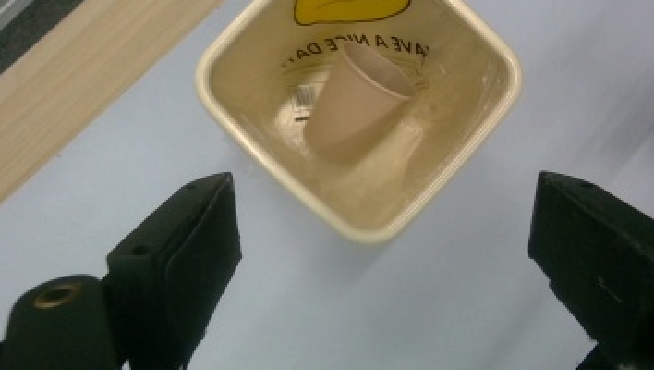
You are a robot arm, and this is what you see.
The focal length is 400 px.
Looking through the camera, the spot at pixel 359,258 is about 0.38 m away.
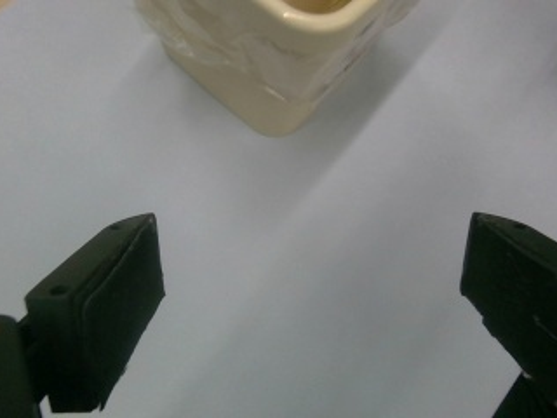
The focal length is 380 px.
Looking through the camera, the spot at pixel 164,126 is about 0.30 m away.
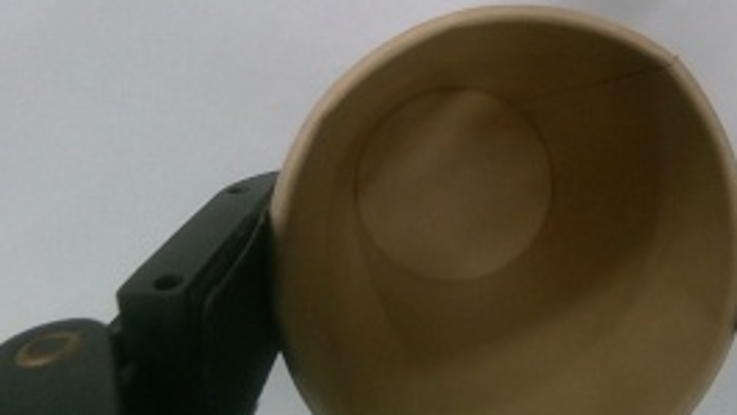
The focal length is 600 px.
Looking through the camera, the spot at pixel 627,98 is about 0.09 m away.
